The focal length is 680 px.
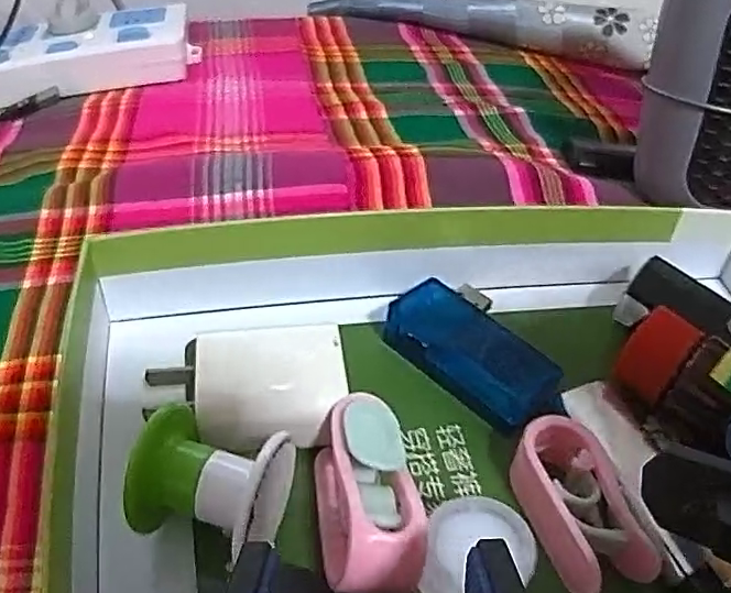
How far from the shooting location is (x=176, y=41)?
34.4cm

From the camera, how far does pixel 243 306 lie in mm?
214

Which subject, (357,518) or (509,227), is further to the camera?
(509,227)

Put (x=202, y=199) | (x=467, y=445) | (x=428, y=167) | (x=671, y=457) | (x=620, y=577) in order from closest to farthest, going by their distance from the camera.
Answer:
(x=671, y=457) → (x=620, y=577) → (x=467, y=445) → (x=202, y=199) → (x=428, y=167)

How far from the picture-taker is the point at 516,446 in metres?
0.184

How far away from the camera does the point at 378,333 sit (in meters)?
0.212

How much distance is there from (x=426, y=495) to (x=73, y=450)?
0.090 meters

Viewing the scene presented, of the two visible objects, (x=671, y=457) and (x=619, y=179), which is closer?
(x=671, y=457)

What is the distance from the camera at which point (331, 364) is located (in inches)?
6.87

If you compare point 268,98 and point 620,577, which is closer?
point 620,577

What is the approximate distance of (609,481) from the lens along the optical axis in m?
0.159

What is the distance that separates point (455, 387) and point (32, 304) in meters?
0.145

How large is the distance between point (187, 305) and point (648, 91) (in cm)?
20.6

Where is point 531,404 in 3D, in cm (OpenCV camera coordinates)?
(4.6, 2.9, 18.1)

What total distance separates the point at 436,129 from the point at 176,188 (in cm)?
13.4

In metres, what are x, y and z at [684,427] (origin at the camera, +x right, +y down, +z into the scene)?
(0.089, 0.034, 0.171)

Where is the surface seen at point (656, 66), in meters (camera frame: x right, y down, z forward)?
(0.119, -0.099, 0.253)

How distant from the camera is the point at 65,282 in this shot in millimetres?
225

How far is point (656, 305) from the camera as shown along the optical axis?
20.3cm

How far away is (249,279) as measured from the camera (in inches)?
8.23

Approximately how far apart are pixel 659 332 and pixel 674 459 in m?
0.064

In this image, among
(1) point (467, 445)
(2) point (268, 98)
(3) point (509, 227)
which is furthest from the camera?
(2) point (268, 98)
